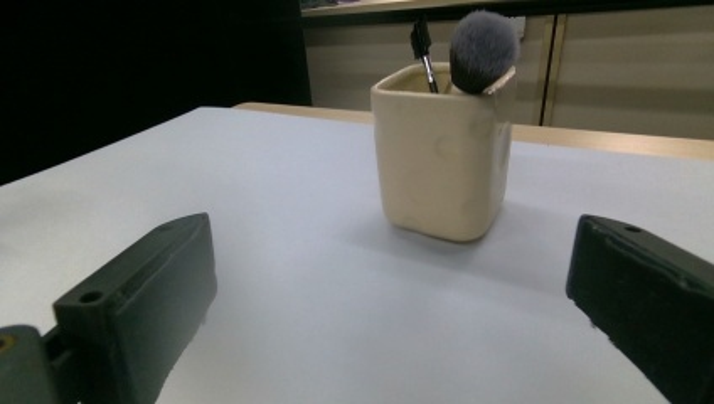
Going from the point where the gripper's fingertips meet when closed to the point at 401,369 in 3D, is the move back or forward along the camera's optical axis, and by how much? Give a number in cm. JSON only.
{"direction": "forward", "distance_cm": 7.5}

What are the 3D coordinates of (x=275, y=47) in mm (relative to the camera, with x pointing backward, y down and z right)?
(-1331, -559, -295)

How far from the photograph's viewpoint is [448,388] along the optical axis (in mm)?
175

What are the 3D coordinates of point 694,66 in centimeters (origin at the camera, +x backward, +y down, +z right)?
(-110.0, -40.7, 102.2)

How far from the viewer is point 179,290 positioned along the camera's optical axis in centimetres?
7.4

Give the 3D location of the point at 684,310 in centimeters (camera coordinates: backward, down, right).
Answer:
(-6.1, 1.8, 5.5)

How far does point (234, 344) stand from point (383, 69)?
1.563 m

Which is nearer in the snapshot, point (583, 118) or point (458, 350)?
point (458, 350)

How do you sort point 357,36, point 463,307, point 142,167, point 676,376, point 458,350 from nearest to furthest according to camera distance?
point 676,376 → point 458,350 → point 463,307 → point 142,167 → point 357,36

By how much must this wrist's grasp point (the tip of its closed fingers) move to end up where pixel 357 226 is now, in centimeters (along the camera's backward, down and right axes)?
(-18.6, 1.4, -0.8)

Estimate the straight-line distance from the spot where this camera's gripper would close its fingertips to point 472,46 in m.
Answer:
0.117

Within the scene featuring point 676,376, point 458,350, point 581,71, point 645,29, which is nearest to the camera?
point 676,376

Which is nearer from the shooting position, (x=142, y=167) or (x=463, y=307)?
(x=463, y=307)

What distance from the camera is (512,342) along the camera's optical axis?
0.191 m

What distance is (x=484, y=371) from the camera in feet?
0.591

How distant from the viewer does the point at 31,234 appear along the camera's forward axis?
0.353 m

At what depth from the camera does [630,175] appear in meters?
0.312

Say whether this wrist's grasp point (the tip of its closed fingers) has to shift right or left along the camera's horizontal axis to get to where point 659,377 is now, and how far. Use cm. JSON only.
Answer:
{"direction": "right", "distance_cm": 4.6}

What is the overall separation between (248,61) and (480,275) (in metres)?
1.264

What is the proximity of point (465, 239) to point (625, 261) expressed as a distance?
0.615ft

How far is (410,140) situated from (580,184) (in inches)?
6.96

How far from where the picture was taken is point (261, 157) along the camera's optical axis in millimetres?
445

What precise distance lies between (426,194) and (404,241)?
45 mm

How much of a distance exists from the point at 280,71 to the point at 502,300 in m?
1.327

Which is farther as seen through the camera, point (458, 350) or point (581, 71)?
point (581, 71)

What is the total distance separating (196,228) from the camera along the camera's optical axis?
8.1 centimetres

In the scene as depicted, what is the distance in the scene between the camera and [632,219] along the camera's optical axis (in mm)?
263
